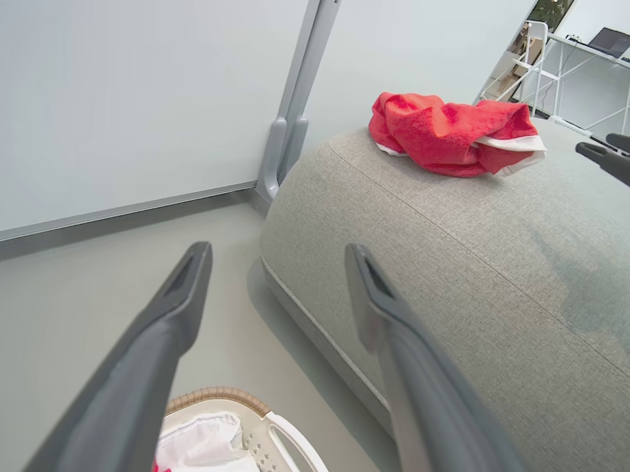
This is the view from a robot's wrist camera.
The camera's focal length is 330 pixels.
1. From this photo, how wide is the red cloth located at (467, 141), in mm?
Approx. 78mm.
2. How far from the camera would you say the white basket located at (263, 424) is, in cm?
Approx. 33.1cm.
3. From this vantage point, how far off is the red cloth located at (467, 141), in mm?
Approx. 341mm.
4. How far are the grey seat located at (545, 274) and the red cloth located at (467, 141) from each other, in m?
Approx. 0.150m.
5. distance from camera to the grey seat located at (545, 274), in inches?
Approx. 12.1in.
